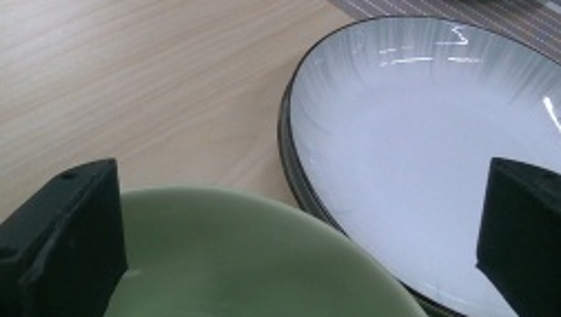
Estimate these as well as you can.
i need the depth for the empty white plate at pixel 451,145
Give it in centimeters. approximately 25.3 cm
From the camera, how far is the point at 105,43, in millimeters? approximately 273 mm
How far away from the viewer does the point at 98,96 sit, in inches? approximately 9.7 in
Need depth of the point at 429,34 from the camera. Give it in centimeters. approximately 27.5 cm
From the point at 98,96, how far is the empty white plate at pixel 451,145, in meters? approximately 0.185 m
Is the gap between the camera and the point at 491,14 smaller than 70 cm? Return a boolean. true
